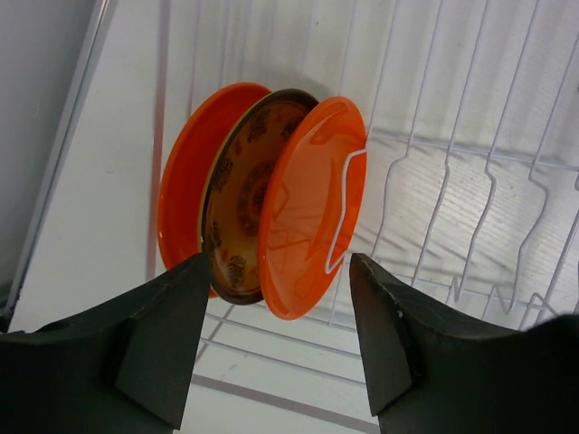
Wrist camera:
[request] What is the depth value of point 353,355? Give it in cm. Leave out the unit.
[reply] 33.6
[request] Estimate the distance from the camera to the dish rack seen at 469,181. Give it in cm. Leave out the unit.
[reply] 28.6
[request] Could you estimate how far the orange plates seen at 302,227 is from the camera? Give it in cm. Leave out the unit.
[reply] 22.6
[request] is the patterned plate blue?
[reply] No, it's brown with dark markings.
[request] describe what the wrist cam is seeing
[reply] A light-coloured wire rack holds a few plates standing on edge, two plain orange and one brown with dark markings. Two black gripper fingers come in from the bottom corners, on either side of the lower part of the plates. The right side of the rack is mostly empty.
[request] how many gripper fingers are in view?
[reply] Two
